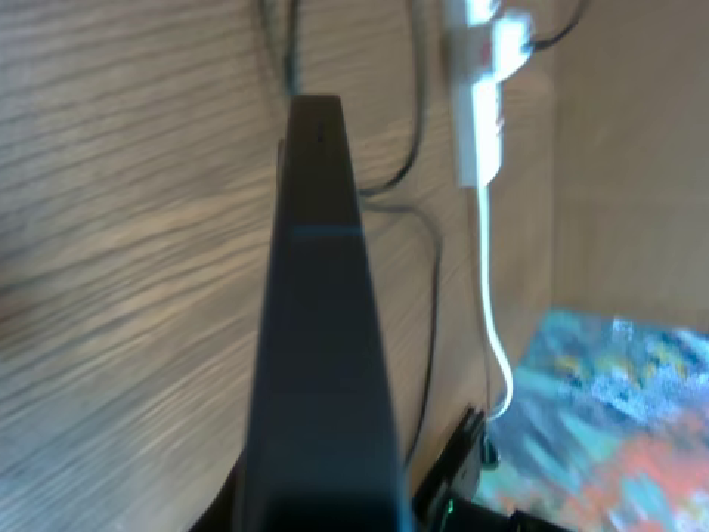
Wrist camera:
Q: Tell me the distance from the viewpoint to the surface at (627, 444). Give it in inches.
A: 38.9 in
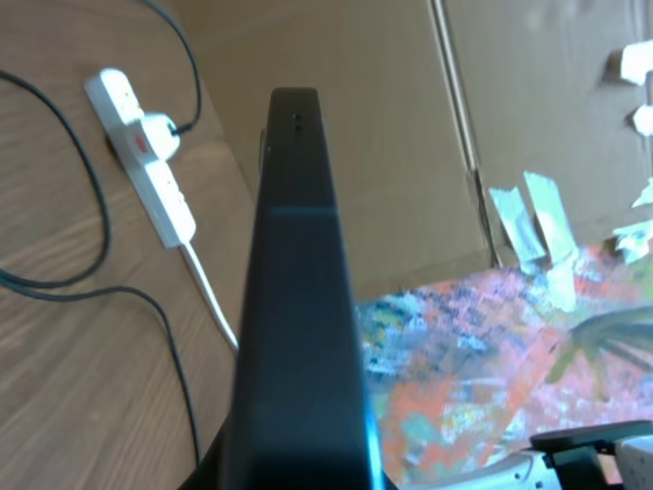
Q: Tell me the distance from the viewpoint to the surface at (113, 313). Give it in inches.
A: 15.7 in
